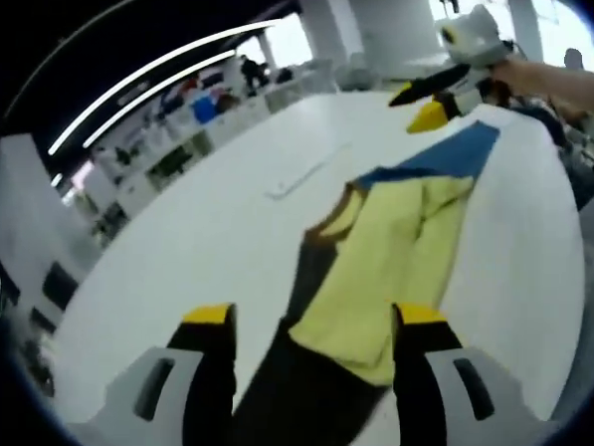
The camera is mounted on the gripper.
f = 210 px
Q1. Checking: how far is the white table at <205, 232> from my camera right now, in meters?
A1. About 0.428 m from the camera.

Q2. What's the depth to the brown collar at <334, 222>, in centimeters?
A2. Estimated at 31.7 cm.

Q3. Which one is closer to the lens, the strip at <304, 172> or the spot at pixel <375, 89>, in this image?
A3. The strip at <304, 172> is nearer.

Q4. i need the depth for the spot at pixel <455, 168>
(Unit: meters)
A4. Approximately 0.302 m.

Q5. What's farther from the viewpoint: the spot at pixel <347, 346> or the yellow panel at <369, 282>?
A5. The farther one is the yellow panel at <369, 282>.

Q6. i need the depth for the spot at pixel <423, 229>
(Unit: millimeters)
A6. 249 mm.

